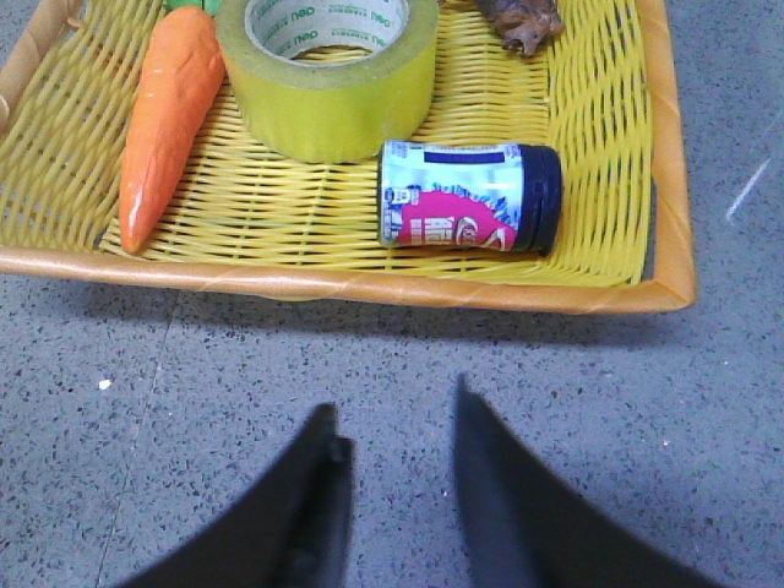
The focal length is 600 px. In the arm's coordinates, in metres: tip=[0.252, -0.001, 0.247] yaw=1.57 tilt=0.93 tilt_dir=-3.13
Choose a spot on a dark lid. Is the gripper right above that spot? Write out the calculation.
Dark lid: pixel (540, 199)
Where the gripper would land: (408, 557)
Gap right in the image ≈ 0.060 m
Gap up in the image ≈ 0.129 m
Image right, in the arm's axes = (cos(yaw), sin(yaw)) = (cos(1.57), sin(1.57)) = (0.001, 1.000)
Image up, in the arm's axes = (-sin(yaw), cos(yaw)) = (-1.000, 0.001)
Move = gap right × image right + gap up × image up = 0.060 × (0.001, 1.000) + 0.129 × (-1.000, 0.001) = (-0.129, 0.060) m
Goal = tip + move = (0.252, -0.001) + (-0.129, 0.060) = (0.123, 0.059) m
Length of the move = √((-0.129)² + 0.060²) = 0.142 m
Lined up (within 0.02 m)? 0.142 ≥ 0.02, so no
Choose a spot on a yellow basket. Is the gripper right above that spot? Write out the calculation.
Yellow basket: pixel (368, 288)
Where the gripper would land: (408, 557)
Gap right in the image ≈ -0.012 m
Gap up in the image ≈ 0.078 m
Image right, in the arm's axes = (cos(yaw), sin(yaw)) = (cos(1.57), sin(1.57)) = (0.001, 1.000)
Image up, in the arm's axes = (-sin(yaw), cos(yaw)) = (-1.000, 0.001)
Move = gap right × image right + gap up × image up = -0.012 × (0.001, 1.000) + 0.078 × (-1.000, 0.001) = (-0.078, -0.012) m
Goal = tip + move = (0.252, -0.001) + (-0.078, -0.012) = (0.174, -0.013) m
Length of the move = √((-0.078)² + (-0.012)²) = 0.079 m
Lined up (within 0.02 m)? 0.079 ≥ 0.02, so no
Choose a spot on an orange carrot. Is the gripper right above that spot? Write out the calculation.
Orange carrot: pixel (164, 116)
Where the gripper would land: (408, 557)
Gap right in the image ≈ -0.114 m
Gap up in the image ≈ 0.193 m
Image right, in the arm's axes = (cos(yaw), sin(yaw)) = (cos(1.57), sin(1.57)) = (0.001, 1.000)
Image up, in the arm's axes = (-sin(yaw), cos(yaw)) = (-1.000, 0.001)
Move = gap right × image right + gap up × image up = -0.114 × (0.001, 1.000) + 0.193 × (-1.000, 0.001) = (-0.193, -0.114) m
Goal = tip + move = (0.252, -0.001) + (-0.193, -0.114) = (0.059, -0.115) m
Length of the move = √((-0.193)² + (-0.114)²) = 0.224 m
Lined up (within 0.02 m)? 0.224 ≥ 0.02, so no
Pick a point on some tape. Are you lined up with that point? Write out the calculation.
Tape: pixel (328, 75)
Where the gripper would land: (408, 557)
Gap right in the image ≈ -0.031 m
Gap up in the image ≈ 0.195 m
Image right, in the arm's axes = (cos(yaw), sin(yaw)) = (cos(1.57), sin(1.57)) = (0.001, 1.000)
Image up, in the arm's axes = (-sin(yaw), cos(yaw)) = (-1.000, 0.001)
Move = gap right × image right + gap up × image up = -0.031 × (0.001, 1.000) + 0.195 × (-1.000, 0.001) = (-0.195, -0.031) m
Goal = tip + move = (0.252, -0.001) + (-0.195, -0.031) = (0.057, -0.032) m
Length of the move = √((-0.195)² + (-0.031)²) = 0.197 m
Lined up (within 0.02 m)? 0.197 ≥ 0.02, so no
